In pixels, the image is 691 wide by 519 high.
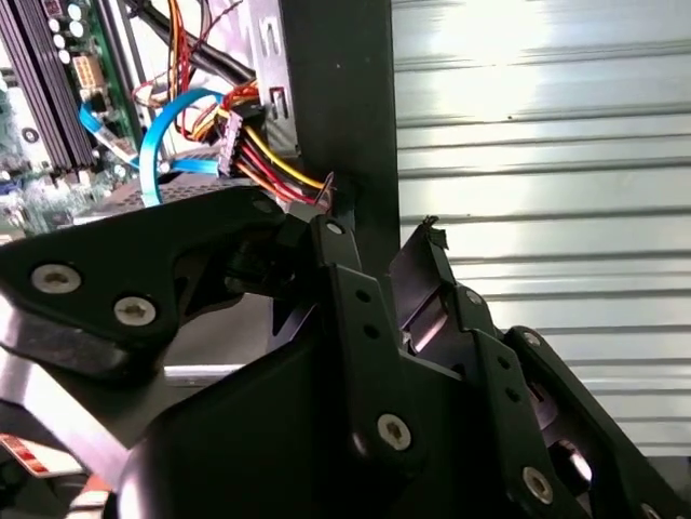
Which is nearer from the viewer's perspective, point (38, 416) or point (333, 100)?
point (38, 416)

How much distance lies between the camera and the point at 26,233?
0.364m

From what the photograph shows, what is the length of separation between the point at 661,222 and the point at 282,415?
15.43 inches

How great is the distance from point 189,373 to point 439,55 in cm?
26.3

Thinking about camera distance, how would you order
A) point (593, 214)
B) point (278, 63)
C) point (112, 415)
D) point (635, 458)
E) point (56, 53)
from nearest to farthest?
point (112, 415) → point (635, 458) → point (278, 63) → point (56, 53) → point (593, 214)

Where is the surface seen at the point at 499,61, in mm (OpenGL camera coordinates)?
(109, 138, -298)

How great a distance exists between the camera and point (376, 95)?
151mm

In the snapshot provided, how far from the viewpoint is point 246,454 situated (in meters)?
0.060

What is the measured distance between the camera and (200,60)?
0.832ft

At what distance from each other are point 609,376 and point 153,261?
18.65 inches

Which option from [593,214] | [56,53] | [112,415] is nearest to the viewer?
[112,415]

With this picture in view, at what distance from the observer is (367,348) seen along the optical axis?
0.078 m

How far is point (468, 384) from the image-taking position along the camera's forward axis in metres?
0.092

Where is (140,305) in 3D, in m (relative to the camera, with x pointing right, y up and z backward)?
(-0.033, -0.008, -0.069)

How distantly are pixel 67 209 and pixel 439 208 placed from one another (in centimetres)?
30.8

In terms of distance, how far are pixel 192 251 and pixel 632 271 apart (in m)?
0.399

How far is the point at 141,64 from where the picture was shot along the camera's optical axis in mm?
305

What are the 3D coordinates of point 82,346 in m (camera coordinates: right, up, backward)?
(-0.038, -0.013, -0.062)

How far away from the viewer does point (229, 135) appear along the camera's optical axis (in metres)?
0.160

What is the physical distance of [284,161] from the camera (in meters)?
0.167

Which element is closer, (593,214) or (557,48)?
(557,48)

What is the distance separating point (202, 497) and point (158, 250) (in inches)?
1.80

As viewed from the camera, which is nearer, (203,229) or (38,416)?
(38,416)
